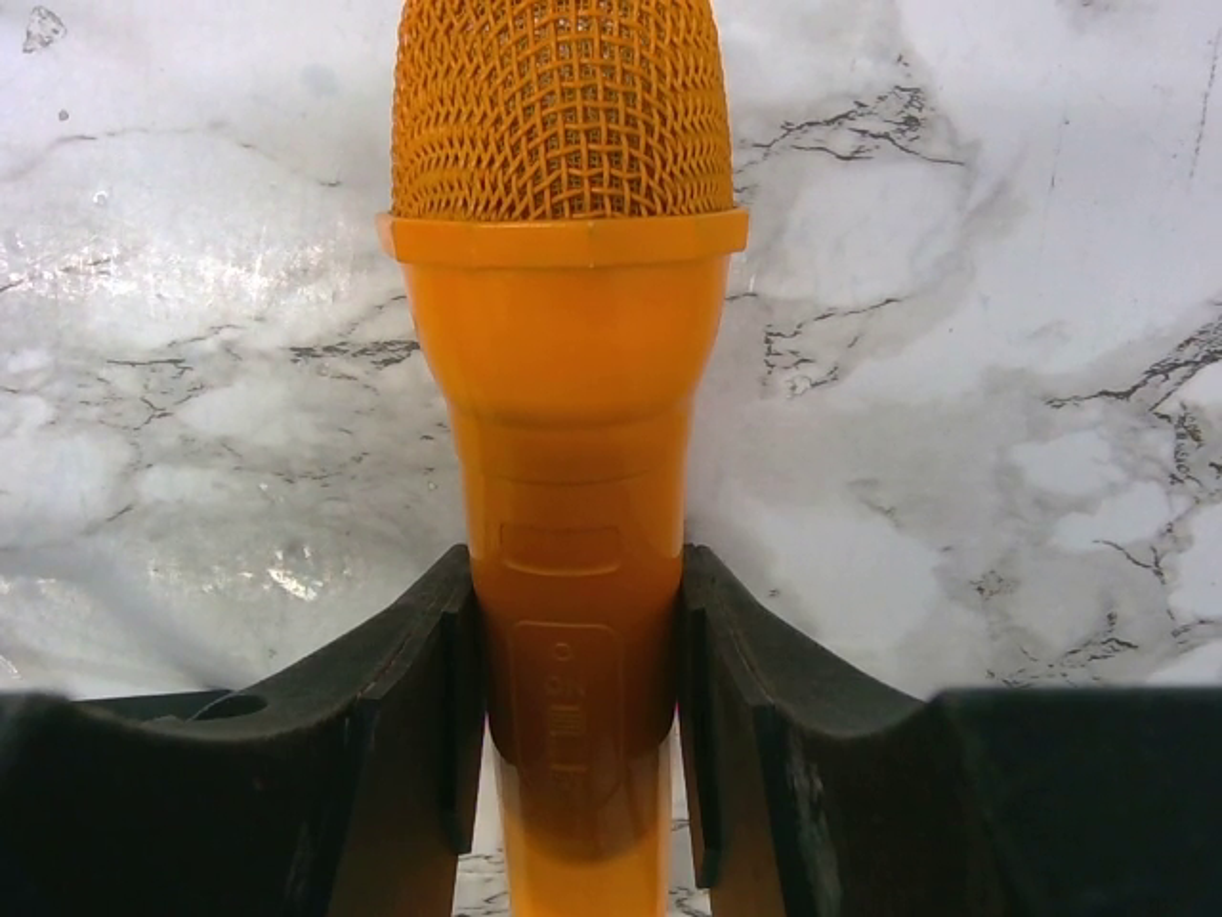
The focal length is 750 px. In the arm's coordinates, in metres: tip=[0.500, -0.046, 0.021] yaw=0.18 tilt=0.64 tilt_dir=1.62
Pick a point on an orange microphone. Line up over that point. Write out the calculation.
Orange microphone: at (562, 228)
Going straight down, the gripper lands at: (585, 561)
Offset right in the image ≈ -0.003 m
Offset up in the image ≈ 0.061 m
Image right, in the arm's axes = (cos(yaw), sin(yaw)) = (cos(0.18), sin(0.18)) = (0.984, 0.179)
Image up, in the arm's axes = (-sin(yaw), cos(yaw)) = (-0.179, 0.984)
Move = offset right · image right + offset up · image up = -0.003 · (0.984, 0.179) + 0.061 · (-0.179, 0.984) = (-0.014, 0.059) m
Goal = tip + move = (0.500, -0.046) + (-0.014, 0.059) = (0.486, 0.013) m
Distance to move = √((-0.014)² + 0.059²) = 0.061 m
Lined up to begin with (within 0.02 m)? 0.061 ≥ 0.02, so no
